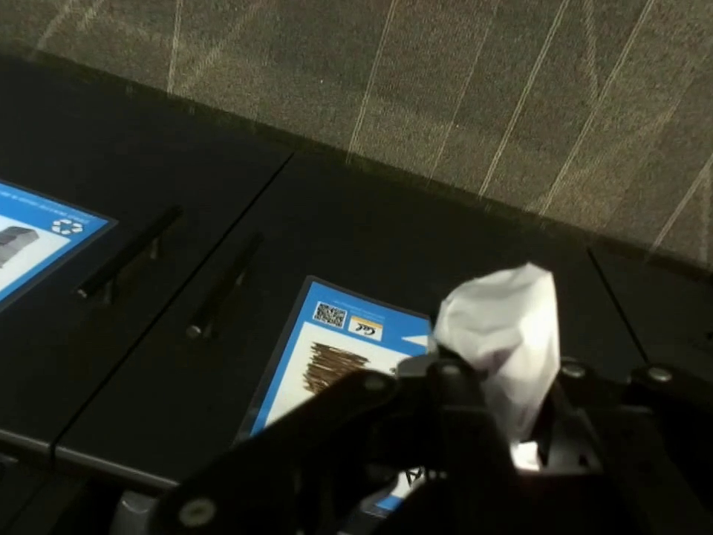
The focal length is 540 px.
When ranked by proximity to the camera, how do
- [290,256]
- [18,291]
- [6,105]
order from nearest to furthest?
[18,291] < [290,256] < [6,105]

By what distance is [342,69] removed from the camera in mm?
828

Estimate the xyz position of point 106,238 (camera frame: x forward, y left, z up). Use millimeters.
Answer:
(475, 215, 25)

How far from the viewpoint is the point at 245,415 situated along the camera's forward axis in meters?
0.357

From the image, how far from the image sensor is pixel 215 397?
36.2cm

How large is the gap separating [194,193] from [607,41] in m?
0.604

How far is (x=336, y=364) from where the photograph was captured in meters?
0.423

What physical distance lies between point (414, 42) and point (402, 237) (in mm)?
328

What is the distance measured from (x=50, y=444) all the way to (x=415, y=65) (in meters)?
0.694

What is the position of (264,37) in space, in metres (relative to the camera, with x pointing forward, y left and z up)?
(0.822, 0.137, 0.345)

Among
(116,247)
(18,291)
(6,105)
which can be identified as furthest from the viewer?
(6,105)

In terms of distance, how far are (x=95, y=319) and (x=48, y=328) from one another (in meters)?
0.029

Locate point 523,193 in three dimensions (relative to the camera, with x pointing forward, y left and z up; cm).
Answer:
(87.8, -27.1, 12.0)

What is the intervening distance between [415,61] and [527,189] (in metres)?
0.268

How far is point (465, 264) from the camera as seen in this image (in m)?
0.642

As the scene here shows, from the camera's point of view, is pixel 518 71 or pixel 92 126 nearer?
pixel 92 126

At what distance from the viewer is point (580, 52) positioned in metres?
0.774

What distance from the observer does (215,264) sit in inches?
19.25

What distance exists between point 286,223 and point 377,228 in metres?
0.117

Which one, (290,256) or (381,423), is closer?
(381,423)

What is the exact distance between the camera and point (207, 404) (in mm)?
355

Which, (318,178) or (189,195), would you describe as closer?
(189,195)

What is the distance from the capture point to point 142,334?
15.38 inches
